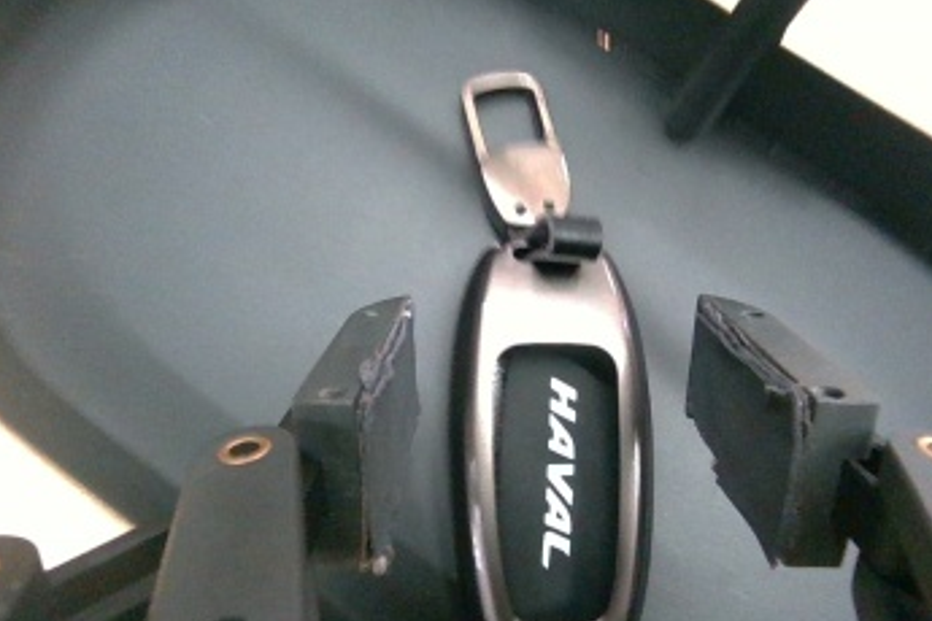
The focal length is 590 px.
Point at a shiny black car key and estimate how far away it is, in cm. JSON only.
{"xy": [549, 387], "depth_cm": 10.3}
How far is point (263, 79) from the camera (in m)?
0.150
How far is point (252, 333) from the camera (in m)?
0.133
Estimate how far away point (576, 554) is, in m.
0.095
